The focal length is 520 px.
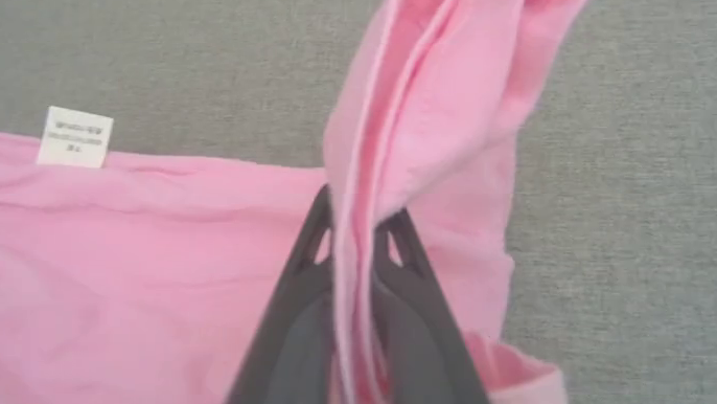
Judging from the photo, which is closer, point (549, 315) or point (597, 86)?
point (549, 315)

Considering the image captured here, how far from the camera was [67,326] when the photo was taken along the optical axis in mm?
192

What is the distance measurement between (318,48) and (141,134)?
0.325ft

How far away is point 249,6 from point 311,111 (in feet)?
0.30

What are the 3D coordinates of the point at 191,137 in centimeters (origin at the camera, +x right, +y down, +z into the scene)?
(-8.1, -3.1, 24.7)

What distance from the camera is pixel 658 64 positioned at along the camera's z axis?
8.47 inches

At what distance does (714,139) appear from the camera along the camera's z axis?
0.20m

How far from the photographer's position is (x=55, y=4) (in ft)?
1.07

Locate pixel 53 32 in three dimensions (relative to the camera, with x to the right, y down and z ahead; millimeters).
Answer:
(-192, -106, 310)

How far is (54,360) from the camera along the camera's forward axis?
0.615 ft

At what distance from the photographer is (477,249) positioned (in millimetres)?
178

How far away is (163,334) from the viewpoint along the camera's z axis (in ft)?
0.62

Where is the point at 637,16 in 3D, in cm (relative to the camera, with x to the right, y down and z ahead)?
(12.5, -8.3, 22.8)

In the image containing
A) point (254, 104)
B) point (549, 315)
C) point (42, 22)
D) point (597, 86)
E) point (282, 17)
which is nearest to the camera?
point (549, 315)

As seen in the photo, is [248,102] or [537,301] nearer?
[537,301]

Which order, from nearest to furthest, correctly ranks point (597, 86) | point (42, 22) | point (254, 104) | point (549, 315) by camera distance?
point (549, 315) < point (597, 86) < point (254, 104) < point (42, 22)

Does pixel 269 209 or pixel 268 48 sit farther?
pixel 268 48

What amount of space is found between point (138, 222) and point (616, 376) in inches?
7.08

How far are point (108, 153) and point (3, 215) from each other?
49mm

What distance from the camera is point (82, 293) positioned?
197mm

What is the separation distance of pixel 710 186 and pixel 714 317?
0.05 metres

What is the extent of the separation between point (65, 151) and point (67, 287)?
6.6cm

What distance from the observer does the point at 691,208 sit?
18.8cm
